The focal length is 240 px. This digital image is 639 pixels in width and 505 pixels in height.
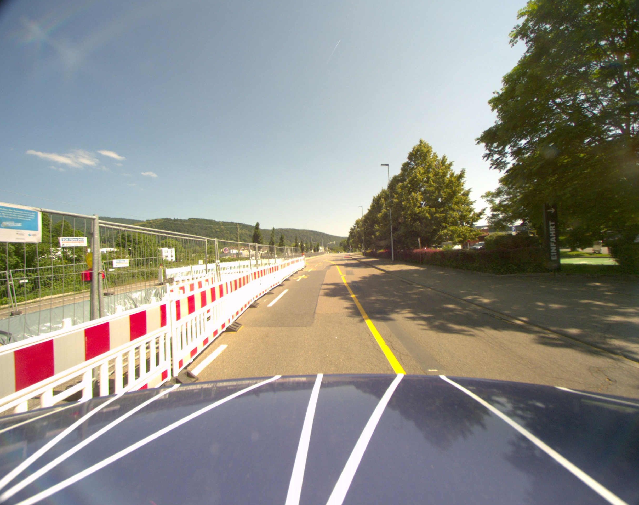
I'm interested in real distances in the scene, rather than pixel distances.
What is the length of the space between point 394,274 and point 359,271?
3.61 metres

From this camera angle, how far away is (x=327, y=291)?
32.3 feet

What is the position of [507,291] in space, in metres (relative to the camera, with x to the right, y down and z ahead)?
(6.26, 1.32, 7.88)

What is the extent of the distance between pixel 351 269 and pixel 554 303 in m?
14.5

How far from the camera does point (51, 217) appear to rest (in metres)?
76.3

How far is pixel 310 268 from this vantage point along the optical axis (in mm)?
22372

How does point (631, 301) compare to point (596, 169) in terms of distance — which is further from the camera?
point (596, 169)

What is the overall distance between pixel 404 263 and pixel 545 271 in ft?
39.3

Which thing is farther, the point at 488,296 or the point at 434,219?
the point at 434,219

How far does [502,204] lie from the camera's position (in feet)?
83.6

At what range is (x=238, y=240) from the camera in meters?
57.7

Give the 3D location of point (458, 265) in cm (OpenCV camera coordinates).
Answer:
(775, 71, 1322)

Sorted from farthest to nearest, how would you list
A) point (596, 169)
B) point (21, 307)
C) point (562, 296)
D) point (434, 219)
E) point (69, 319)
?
point (434, 219) > point (21, 307) > point (69, 319) > point (596, 169) > point (562, 296)

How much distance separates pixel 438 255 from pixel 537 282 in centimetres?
683

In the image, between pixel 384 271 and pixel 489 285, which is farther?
pixel 384 271

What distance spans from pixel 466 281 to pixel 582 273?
4.55m

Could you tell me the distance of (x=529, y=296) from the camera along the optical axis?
278 inches

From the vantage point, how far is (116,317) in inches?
501

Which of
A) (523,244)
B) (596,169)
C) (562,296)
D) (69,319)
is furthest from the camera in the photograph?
(69,319)

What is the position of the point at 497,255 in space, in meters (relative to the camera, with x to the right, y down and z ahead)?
(7.66, 0.14, 10.19)

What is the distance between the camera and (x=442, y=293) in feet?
27.9

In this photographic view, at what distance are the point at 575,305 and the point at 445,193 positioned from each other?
1652cm

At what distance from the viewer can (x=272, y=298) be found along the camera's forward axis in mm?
8967
